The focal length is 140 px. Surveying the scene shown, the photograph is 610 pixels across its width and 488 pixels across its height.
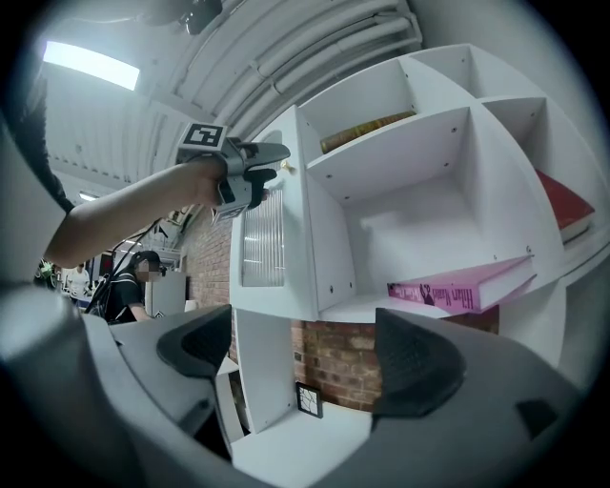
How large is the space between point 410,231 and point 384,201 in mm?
124

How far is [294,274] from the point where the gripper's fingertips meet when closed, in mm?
151

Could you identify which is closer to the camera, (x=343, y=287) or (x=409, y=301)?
(x=409, y=301)

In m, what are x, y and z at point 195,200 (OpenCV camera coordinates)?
(-0.158, -0.057, 0.181)

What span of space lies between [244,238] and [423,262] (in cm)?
51.4

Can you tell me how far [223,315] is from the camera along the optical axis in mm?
69

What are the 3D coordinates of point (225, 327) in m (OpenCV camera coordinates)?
(-0.045, 0.051, 0.070)

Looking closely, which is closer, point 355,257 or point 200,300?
point 355,257

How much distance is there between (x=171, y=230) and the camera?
267.4 centimetres

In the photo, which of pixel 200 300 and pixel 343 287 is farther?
pixel 200 300

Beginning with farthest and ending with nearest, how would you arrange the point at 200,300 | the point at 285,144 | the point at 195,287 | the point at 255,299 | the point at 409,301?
the point at 195,287 → the point at 200,300 → the point at 285,144 → the point at 255,299 → the point at 409,301

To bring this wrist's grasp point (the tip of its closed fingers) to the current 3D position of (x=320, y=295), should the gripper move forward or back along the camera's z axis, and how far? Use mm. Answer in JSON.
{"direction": "forward", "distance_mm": 141}

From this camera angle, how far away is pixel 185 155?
6.03 inches

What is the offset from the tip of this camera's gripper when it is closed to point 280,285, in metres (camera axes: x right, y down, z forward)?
(-0.039, 0.041, 0.178)

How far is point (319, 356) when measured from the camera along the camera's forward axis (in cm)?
50.5

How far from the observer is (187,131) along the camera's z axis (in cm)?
14.3

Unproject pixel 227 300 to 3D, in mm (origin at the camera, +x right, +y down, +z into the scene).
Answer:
(-600, 484, 1016)

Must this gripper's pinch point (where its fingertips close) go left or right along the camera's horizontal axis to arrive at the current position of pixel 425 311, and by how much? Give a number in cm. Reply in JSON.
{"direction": "right", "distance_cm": 16.6}

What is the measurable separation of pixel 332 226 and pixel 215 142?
11.92 inches

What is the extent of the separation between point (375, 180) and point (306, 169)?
19.8 centimetres

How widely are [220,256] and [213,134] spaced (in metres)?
1.26

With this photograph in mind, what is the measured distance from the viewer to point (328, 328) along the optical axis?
1.690 ft

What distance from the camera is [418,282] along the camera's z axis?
0.19 meters

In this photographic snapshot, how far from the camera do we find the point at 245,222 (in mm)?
427

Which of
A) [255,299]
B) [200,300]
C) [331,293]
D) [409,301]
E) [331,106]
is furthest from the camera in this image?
[200,300]

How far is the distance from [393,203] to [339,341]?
1.728 feet

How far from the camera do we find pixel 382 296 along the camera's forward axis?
30.5cm
